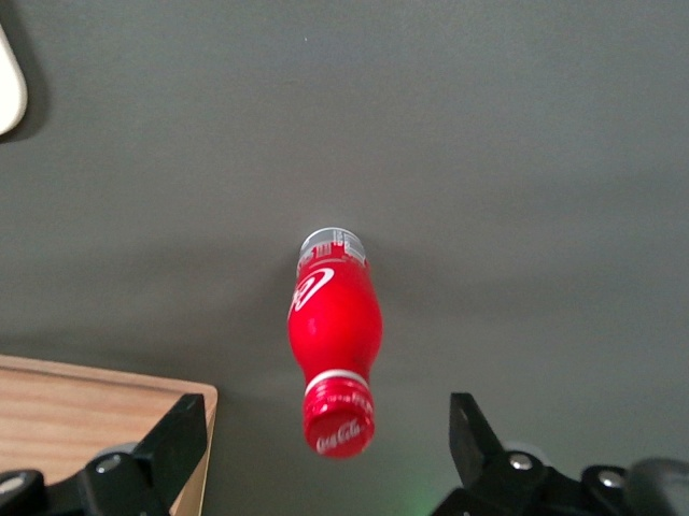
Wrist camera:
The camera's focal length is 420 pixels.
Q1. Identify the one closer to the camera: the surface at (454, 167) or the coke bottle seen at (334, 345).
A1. the coke bottle seen at (334, 345)

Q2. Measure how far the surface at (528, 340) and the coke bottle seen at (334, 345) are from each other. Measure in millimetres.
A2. 246 mm

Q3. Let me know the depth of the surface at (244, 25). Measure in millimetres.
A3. 272 mm

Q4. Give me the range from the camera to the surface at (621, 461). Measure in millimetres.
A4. 423 mm

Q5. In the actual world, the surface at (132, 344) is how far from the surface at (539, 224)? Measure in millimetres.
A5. 346 mm

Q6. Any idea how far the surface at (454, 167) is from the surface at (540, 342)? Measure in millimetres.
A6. 180 mm

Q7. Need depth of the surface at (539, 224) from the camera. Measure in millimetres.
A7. 332 mm

